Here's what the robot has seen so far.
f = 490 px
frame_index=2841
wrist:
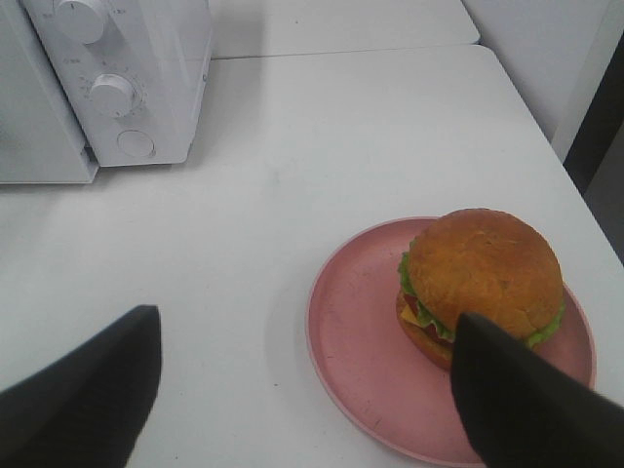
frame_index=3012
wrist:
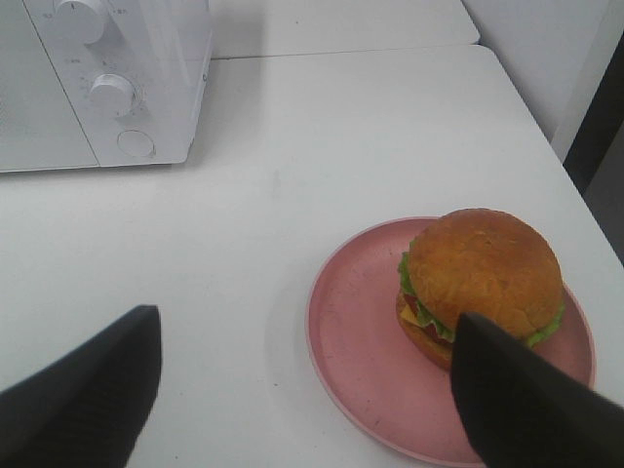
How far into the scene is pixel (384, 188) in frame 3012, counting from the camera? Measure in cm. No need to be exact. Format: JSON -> {"answer_cm": 49}
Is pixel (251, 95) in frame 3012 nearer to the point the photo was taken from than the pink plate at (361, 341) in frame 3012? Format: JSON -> {"answer": false}
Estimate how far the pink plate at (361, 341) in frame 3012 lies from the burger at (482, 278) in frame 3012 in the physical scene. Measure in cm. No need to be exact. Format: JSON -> {"answer_cm": 11}
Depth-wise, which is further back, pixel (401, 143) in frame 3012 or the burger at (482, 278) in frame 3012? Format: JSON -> {"answer": "pixel (401, 143) in frame 3012"}
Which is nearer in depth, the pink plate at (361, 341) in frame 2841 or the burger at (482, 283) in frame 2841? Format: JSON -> {"answer": "burger"}
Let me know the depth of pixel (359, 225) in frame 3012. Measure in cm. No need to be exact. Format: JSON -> {"answer_cm": 46}
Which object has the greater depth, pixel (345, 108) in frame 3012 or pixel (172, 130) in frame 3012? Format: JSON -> {"answer": "pixel (345, 108) in frame 3012"}
